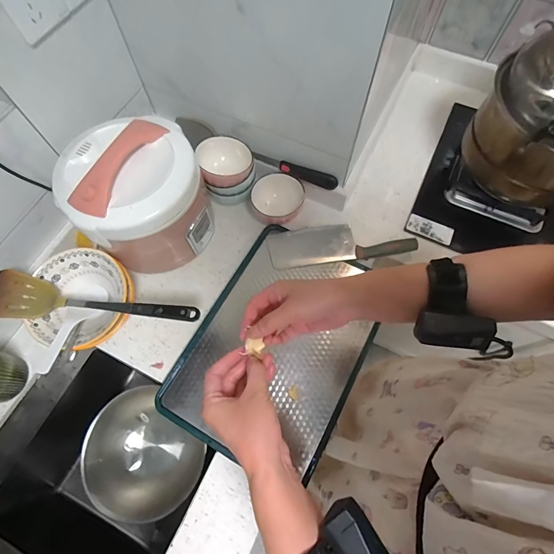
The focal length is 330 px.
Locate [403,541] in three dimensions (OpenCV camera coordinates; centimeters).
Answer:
(12.3, 25.7, 32.4)

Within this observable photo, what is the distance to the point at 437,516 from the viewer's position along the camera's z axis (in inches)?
9.72

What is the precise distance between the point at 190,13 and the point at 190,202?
0.964 feet

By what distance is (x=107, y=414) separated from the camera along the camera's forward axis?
2.305 ft

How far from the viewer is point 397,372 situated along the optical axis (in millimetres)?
549

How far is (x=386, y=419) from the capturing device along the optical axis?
438 millimetres

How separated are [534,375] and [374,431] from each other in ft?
0.797

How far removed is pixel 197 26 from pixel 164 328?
0.524 meters

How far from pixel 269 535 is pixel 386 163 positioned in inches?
29.83

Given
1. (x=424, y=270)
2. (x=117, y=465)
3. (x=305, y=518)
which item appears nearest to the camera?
(x=305, y=518)

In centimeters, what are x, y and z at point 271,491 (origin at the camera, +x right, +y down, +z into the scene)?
(-0.4, 19.0, 29.5)

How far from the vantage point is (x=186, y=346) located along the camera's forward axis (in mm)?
633

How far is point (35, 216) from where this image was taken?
0.617 metres

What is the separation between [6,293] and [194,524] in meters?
0.492

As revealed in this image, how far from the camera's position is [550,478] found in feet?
0.614

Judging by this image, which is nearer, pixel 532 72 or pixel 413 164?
pixel 532 72

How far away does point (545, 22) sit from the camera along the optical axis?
2.404 feet

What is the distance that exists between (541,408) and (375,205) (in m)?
0.605

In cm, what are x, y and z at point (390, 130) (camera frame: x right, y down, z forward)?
(28.3, -36.5, 83.0)

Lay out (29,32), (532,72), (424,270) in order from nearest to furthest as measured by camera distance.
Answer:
(424,270)
(29,32)
(532,72)

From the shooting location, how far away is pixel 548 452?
187mm
